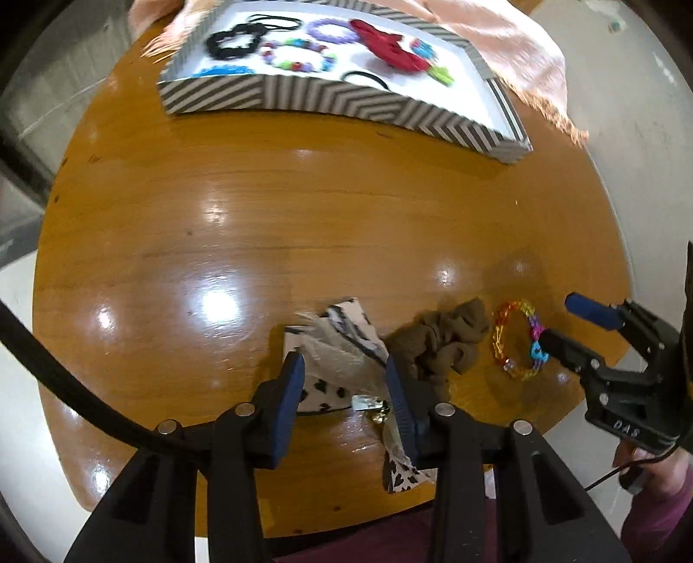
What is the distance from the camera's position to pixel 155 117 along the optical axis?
5.43 inches

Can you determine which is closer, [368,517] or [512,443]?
[512,443]

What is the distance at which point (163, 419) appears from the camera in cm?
11.2

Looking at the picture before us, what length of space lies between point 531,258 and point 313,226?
0.198m

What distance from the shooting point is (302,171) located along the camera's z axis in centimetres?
16.0

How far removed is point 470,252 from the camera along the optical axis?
18.2 cm

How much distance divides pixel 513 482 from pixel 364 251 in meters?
0.140

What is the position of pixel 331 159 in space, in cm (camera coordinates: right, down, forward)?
(-1.1, -9.0, 16.7)

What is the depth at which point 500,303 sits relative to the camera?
18.2cm

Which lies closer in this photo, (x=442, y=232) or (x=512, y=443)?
(x=512, y=443)

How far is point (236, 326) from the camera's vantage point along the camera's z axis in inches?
5.27

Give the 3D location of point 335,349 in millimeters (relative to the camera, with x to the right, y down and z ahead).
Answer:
(-6, 29, 129)

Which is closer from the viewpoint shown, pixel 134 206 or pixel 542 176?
pixel 134 206

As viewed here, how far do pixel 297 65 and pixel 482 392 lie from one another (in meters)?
0.303

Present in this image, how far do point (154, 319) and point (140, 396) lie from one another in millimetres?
48

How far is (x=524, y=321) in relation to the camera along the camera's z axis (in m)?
0.187

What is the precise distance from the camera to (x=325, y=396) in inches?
5.26
